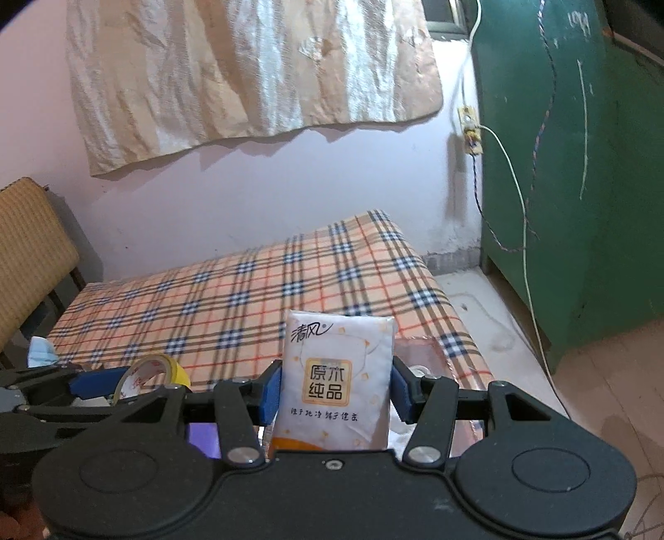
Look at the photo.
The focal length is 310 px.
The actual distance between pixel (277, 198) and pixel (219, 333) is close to 689 mm.
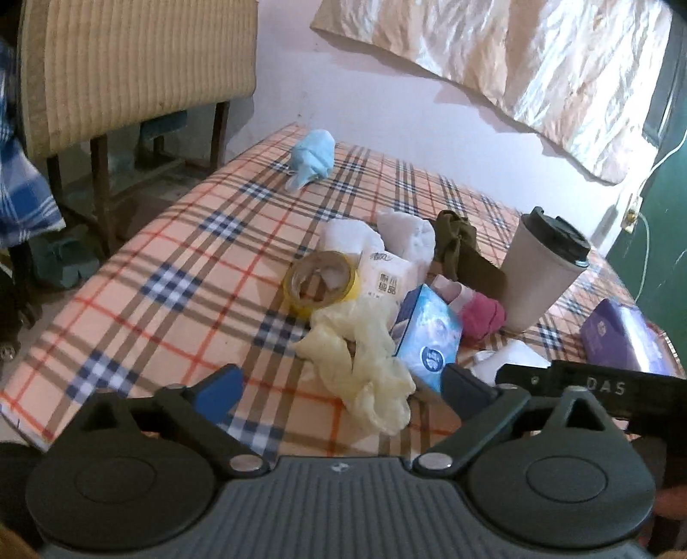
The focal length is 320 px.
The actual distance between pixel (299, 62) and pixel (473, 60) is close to 602 mm.
